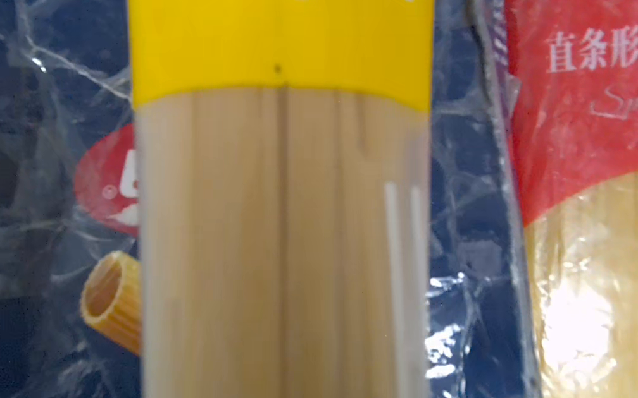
How far into the scene is the rigatoni box at (37,273), counting from the camera?

~4.0 inches

Pixel (487,128) is how far from the camera?

~4.6 inches

Say the depth of pixel (516,381).

~4.5 inches

What's the distance between pixel (461,83) and the rigatoni box at (37,273)?

~4.7 inches

Pixel (71,203) — depth?

~4.1 inches

What's the camera depth reading for pixel (461,83)?

~4.6 inches

how far between pixel (218,103) and pixel (487,128)

~3.4 inches

